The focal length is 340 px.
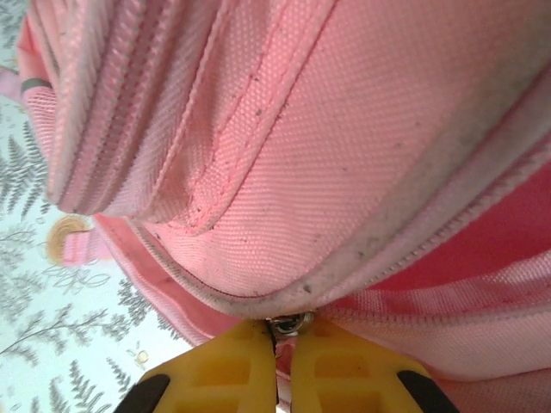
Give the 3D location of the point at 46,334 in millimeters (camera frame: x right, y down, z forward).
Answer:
(-172, 95, 246)

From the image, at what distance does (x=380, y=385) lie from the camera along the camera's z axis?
0.192 ft

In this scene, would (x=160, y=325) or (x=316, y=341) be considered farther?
(x=160, y=325)

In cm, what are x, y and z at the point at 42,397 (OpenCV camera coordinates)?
(-16.4, 13.3, 23.2)

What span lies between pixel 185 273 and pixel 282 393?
0.041 m

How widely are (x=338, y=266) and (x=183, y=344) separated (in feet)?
0.602

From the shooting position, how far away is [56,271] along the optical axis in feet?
0.853

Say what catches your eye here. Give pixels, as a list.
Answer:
- backpack (343, 113)

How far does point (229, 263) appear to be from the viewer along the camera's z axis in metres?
0.083

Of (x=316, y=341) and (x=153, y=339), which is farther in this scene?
(x=153, y=339)

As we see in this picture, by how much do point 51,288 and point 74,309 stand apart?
3.0cm

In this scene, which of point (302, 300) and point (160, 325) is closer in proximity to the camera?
point (302, 300)

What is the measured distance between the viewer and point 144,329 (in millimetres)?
226

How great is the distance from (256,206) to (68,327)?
0.790ft

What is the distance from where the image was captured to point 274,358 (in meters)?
0.068

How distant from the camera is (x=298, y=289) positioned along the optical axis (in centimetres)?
7.2

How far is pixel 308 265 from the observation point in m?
0.070

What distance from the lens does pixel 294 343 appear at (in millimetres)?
76
